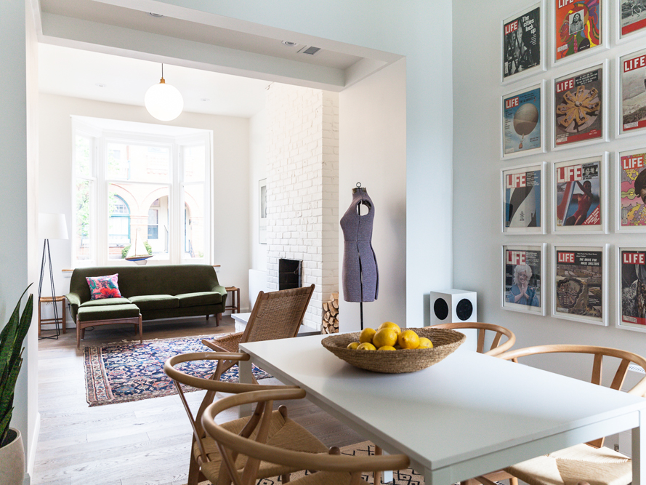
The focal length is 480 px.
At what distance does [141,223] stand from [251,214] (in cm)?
170

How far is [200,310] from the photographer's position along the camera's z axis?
21.3 ft

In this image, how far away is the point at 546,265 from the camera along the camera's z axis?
269 centimetres

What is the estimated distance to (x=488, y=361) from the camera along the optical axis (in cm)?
161

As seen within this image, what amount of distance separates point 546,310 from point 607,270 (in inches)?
17.9

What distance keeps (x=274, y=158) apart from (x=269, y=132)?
1.24 feet

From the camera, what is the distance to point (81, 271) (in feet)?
20.5

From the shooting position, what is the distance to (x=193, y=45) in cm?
337

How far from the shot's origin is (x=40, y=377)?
4.13 meters

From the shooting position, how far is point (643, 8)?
2.19 meters

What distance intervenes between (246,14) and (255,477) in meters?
2.37

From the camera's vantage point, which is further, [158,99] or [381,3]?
[158,99]

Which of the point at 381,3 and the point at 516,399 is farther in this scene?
the point at 381,3

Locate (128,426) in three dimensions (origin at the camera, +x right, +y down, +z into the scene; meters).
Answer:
(-1.21, 1.15, 3.02)

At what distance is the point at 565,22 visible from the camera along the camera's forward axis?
255 cm

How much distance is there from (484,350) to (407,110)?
1.67 m

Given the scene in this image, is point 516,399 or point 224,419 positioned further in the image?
point 224,419

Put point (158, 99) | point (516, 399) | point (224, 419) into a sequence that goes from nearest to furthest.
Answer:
point (516, 399)
point (224, 419)
point (158, 99)

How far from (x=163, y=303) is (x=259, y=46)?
12.6 ft

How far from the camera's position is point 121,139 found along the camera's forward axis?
24.0ft

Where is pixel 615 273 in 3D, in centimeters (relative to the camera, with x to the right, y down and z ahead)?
(145, 16, 232)

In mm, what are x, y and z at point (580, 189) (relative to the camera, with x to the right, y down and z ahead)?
(1360, -280, 2464)

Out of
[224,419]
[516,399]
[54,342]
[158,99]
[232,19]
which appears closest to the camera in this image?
[516,399]
